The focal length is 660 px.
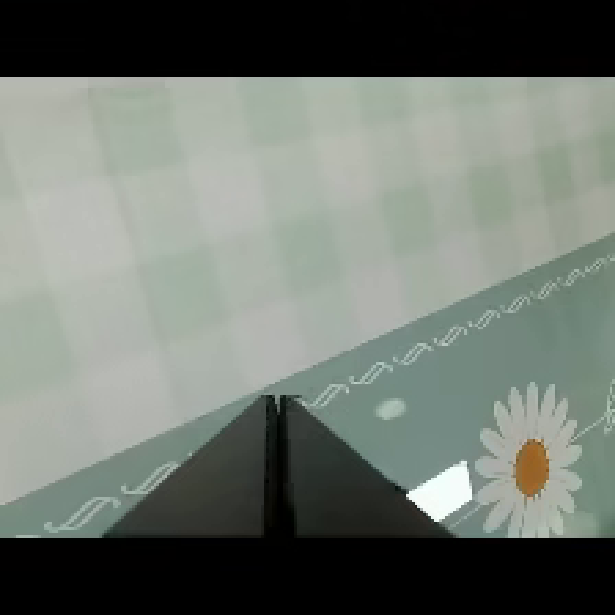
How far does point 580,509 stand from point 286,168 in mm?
345

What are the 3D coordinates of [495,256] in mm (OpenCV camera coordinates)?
(140, -41, 443)

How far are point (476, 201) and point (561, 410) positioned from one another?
0.561ft

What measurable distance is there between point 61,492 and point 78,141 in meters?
0.15

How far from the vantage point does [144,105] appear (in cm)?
30.2

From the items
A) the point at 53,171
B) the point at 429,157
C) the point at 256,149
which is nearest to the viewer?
the point at 53,171

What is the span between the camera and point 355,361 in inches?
14.68

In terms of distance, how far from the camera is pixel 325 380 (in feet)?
1.18

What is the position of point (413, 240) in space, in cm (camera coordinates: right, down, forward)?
(7.7, -4.7, 39.9)

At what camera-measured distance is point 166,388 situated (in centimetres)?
30.7

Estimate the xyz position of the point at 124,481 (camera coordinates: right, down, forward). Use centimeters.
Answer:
(-7.2, 7.3, 29.4)

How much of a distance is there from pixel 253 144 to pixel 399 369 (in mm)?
156

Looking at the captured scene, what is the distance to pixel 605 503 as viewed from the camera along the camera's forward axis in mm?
512

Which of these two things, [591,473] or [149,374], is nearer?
[149,374]

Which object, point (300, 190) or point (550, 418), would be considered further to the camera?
point (550, 418)

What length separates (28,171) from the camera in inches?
10.75

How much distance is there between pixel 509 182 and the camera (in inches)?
17.78

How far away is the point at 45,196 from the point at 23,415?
0.301ft

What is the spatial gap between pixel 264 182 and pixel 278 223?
22 millimetres

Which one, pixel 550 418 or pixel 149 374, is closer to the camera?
pixel 149 374

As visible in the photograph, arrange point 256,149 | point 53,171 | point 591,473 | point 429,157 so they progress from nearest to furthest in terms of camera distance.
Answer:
point 53,171 → point 256,149 → point 429,157 → point 591,473

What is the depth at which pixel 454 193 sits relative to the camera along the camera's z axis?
420mm

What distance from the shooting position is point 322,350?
35.9 cm
